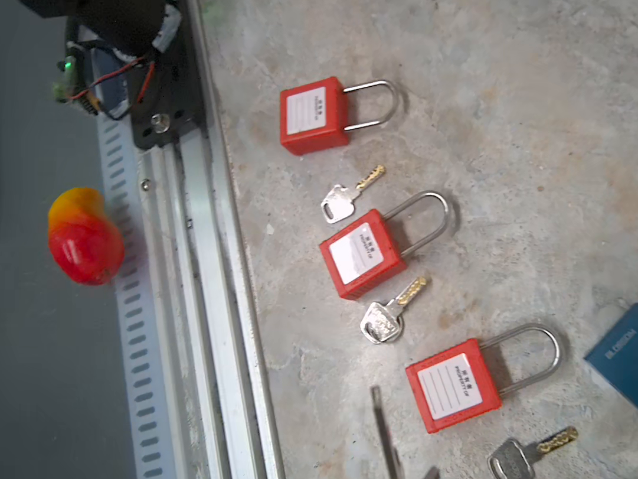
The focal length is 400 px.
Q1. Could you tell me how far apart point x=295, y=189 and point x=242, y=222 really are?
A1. about 5.1 cm

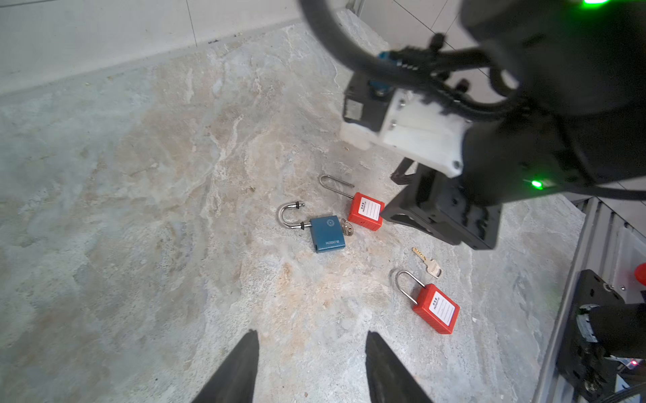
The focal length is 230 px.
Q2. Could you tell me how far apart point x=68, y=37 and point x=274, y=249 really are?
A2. about 40.4 cm

